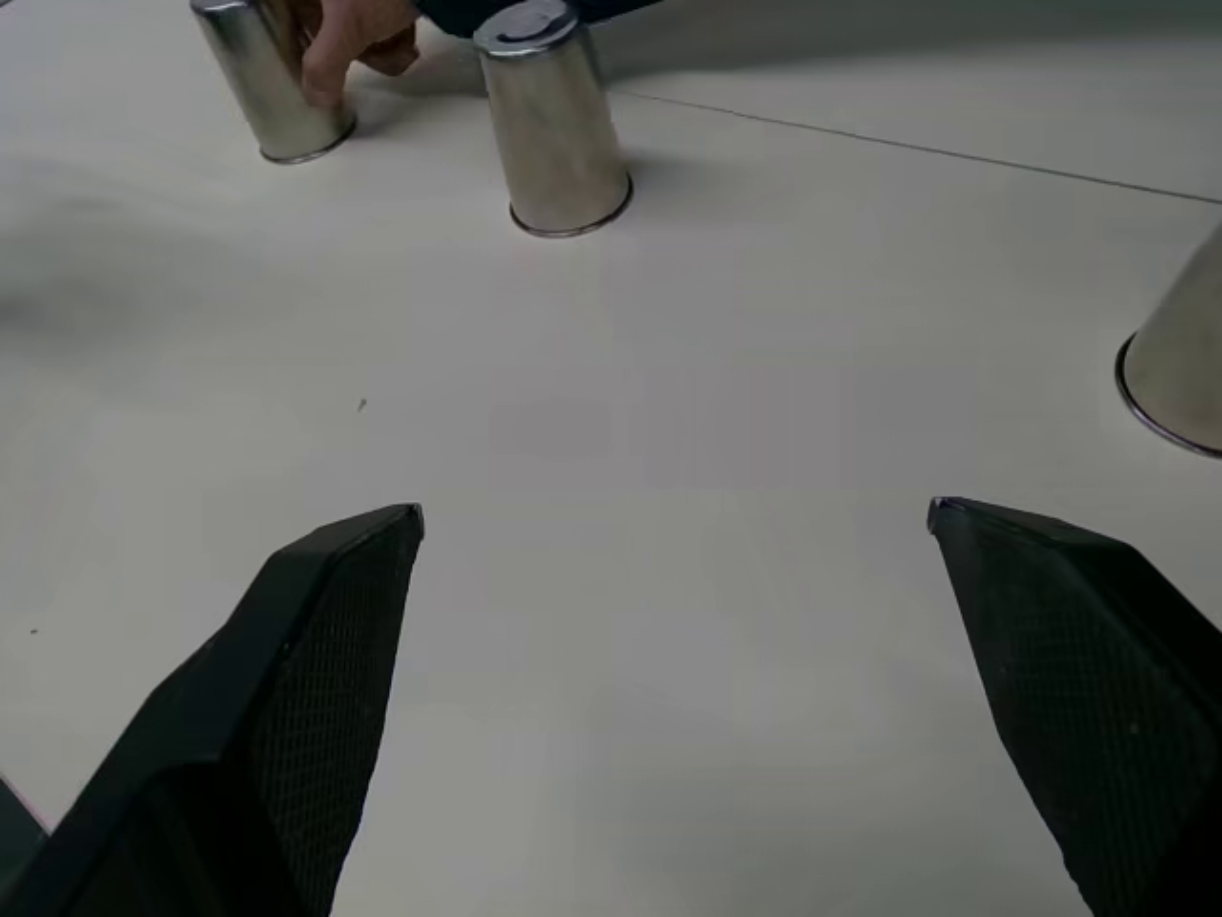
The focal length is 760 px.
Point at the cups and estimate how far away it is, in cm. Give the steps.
Pixel: (552, 117)
Endpoints: (495, 134), (606, 102)
Size in the image = √((606 − 495)² + (134 − 102)²) = 116 px
True size ≈ 4.8 cm
Distance = focal length × true size / size in the image = 760 × 4.8 / 116 = 31.4 cm
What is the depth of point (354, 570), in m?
0.078
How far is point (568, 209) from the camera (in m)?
0.331
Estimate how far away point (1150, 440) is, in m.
0.230
